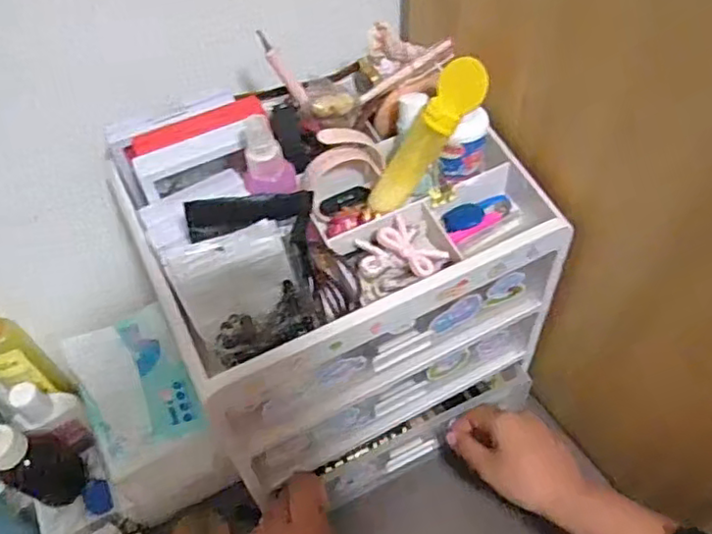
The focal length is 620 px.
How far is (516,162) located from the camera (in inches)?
17.92

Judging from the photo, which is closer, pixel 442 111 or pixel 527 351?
pixel 442 111

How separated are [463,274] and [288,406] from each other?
15.2 centimetres

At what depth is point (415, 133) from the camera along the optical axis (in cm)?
44.3

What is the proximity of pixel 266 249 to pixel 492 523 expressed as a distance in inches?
13.71

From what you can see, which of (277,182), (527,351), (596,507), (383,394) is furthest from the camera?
(527,351)

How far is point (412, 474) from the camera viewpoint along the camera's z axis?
0.588 m

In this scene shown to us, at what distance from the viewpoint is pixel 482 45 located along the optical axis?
1.510ft

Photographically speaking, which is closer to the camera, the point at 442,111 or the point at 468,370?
the point at 442,111

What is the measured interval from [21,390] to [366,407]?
0.290 metres

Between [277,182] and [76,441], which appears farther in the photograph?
[76,441]

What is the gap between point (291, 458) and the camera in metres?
0.504

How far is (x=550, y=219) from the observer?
1.426ft

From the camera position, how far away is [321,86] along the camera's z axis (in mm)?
450

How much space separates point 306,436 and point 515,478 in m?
0.167

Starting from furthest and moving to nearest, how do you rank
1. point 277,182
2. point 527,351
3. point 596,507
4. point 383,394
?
point 527,351, point 383,394, point 596,507, point 277,182

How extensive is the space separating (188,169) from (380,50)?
0.563 ft

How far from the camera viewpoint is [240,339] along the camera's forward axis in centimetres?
37.9

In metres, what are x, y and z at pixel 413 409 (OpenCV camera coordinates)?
(0.050, 0.125, 0.546)

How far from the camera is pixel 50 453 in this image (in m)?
0.553

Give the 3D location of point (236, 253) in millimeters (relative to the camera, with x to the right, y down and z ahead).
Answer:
(-69, -8, 363)

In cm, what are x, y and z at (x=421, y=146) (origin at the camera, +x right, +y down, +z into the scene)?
(4.6, -8.5, 44.2)

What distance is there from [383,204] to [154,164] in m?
0.159
